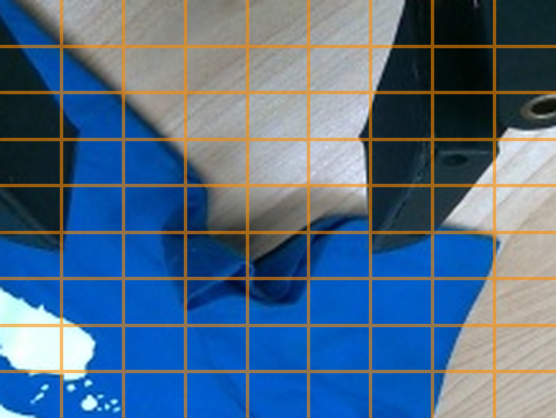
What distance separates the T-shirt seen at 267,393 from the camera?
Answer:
approx. 21.4 cm
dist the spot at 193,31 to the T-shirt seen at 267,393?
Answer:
approx. 13.7 cm
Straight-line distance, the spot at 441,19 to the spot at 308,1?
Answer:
approx. 7.4 cm
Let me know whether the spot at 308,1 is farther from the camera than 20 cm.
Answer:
no
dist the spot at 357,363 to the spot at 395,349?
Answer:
approx. 1.5 cm
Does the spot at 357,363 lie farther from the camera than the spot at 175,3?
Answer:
yes
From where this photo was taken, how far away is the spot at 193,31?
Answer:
approx. 14.9 cm
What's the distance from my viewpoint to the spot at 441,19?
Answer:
approx. 8.0 cm
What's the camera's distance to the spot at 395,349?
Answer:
approx. 20.4 cm
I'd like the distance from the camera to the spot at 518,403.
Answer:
approx. 23.0 cm
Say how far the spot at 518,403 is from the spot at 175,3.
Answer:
approx. 20.2 cm
